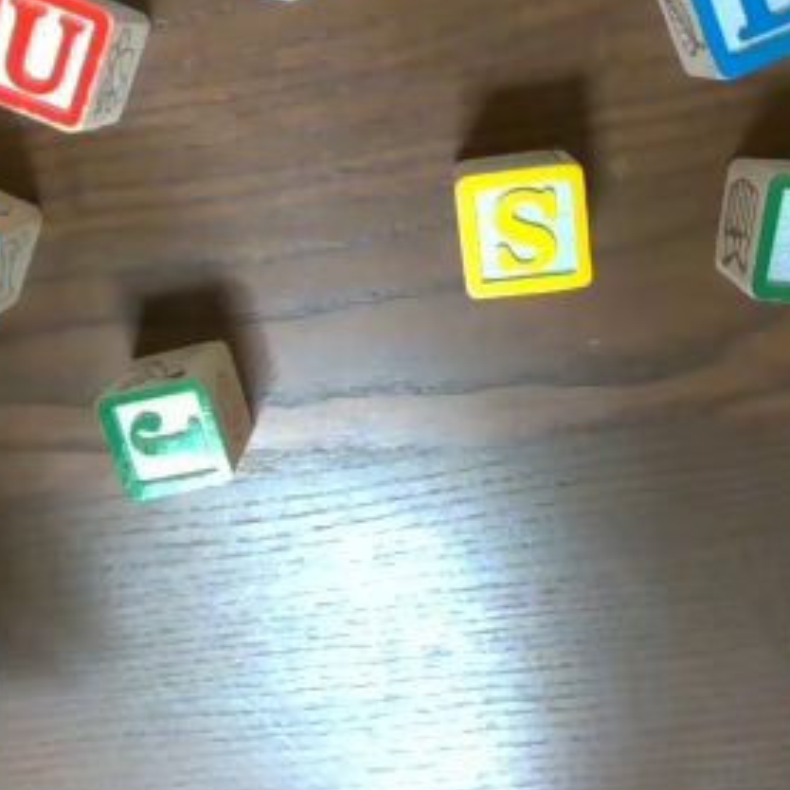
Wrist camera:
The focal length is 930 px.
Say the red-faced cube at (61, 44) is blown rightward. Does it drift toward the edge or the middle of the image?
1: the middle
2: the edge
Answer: 1
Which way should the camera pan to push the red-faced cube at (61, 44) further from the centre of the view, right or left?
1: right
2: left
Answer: 1
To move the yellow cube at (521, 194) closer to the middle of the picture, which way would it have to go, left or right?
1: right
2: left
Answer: 2
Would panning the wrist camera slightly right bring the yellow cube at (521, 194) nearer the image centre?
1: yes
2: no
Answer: 1
